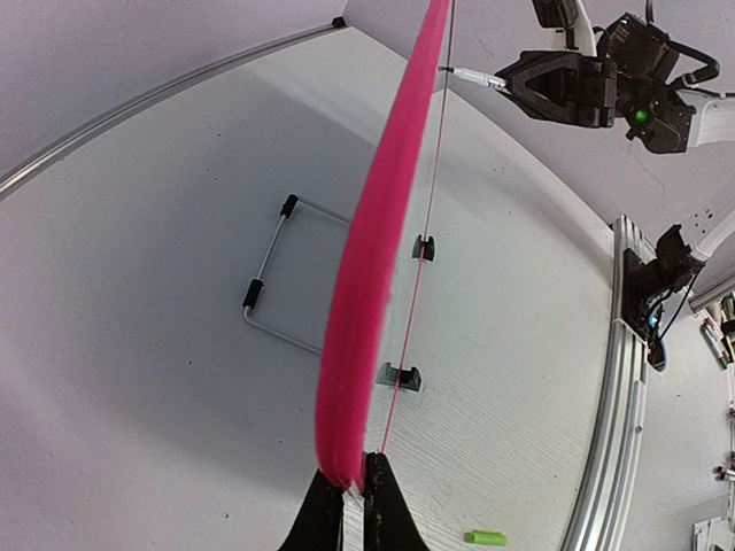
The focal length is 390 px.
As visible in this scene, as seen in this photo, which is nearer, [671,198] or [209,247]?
[209,247]

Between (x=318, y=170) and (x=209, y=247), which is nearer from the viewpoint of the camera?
(x=209, y=247)

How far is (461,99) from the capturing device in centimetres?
71.0

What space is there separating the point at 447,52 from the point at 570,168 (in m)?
0.342

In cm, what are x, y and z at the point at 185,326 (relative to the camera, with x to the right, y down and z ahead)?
(-14.9, 5.0, 31.4)

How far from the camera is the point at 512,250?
20.62 inches

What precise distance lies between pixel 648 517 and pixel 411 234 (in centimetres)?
53.8

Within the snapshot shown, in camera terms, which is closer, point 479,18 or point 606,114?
point 606,114

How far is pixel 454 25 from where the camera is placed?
63.5 cm

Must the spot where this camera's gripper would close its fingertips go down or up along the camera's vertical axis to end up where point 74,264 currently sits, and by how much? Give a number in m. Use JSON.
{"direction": "up", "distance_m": 0.056}

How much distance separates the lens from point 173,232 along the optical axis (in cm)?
35.4

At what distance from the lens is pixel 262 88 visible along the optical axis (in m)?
0.512

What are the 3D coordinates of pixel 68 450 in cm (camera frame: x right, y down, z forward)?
(-22.6, 14.2, 22.3)

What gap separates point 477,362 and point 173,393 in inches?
11.99

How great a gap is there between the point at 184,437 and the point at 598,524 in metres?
0.464

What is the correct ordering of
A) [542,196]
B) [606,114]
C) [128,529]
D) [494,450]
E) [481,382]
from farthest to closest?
[542,196]
[481,382]
[494,450]
[606,114]
[128,529]

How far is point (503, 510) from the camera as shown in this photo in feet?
1.065

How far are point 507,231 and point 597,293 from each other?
0.204m

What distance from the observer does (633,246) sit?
662mm

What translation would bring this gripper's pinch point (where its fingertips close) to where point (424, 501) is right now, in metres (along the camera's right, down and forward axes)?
(0.060, 0.158, 0.213)

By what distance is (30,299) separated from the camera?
0.866 feet

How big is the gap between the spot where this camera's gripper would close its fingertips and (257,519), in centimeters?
23.0

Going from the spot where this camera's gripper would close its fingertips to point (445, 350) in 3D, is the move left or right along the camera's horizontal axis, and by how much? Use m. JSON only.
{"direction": "right", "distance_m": 0.091}

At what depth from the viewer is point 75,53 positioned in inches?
12.05

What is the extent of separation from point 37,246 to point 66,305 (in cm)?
7.6

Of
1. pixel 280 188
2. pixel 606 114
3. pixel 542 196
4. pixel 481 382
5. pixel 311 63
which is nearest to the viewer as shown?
pixel 606 114

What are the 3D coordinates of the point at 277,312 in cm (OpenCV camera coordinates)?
(-7.4, 4.1, 35.3)
